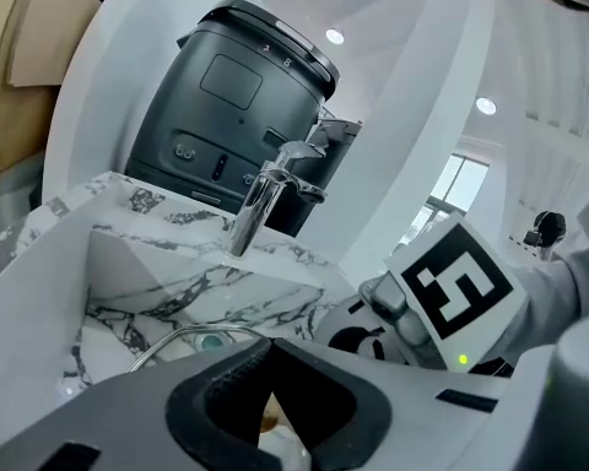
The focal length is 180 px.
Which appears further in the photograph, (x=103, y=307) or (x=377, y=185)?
(x=377, y=185)

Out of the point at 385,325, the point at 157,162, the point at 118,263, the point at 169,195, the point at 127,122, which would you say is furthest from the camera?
the point at 127,122

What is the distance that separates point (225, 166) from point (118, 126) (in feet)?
1.57

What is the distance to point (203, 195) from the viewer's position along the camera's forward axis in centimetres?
56.4

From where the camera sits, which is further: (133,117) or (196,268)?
(133,117)

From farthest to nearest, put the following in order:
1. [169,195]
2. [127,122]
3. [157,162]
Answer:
1. [127,122]
2. [157,162]
3. [169,195]

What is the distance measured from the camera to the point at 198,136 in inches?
18.91

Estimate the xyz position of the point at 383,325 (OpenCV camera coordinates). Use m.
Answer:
(0.076, 0.073, 0.139)

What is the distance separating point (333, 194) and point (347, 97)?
4738 millimetres

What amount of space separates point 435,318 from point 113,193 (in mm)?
359

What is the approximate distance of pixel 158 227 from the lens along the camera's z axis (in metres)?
0.22

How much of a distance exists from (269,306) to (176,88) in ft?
2.11

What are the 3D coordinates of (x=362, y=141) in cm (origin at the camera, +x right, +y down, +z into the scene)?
(24.4, -33.1, 61.8)

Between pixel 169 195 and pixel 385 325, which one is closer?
pixel 385 325

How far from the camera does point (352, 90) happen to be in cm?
385.3

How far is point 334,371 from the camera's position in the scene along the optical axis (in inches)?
2.54

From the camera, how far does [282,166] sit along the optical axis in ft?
0.84

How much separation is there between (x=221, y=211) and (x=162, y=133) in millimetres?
394

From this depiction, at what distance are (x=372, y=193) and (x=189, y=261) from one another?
19.77 inches

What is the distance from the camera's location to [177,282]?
22.0cm

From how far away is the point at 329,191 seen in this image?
0.68 meters

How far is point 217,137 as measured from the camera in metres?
0.51

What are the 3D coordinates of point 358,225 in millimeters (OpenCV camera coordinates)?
(185, -31, 529)
